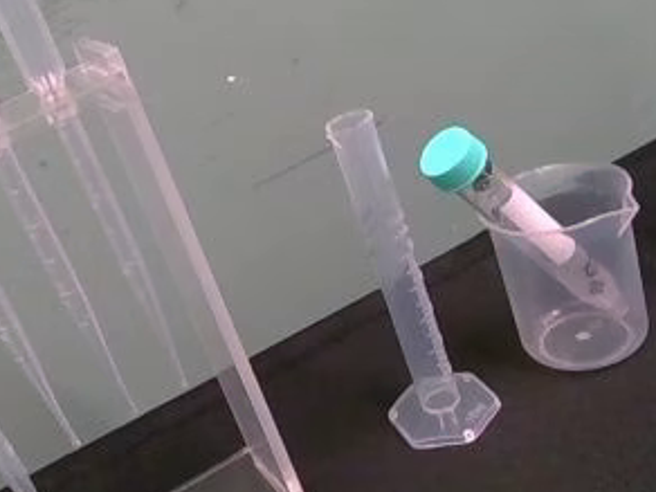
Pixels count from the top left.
is the spot at <1, 64> behind the spot at <450, 277> depth-wise
A) No B) Yes
B

is the spot at <495, 77> behind the spot at <93, 59> depth-wise
A) Yes B) No
A

Compute the depth of the spot at <421, 7> in camera coordinates.
A) 26in B) 48in
A

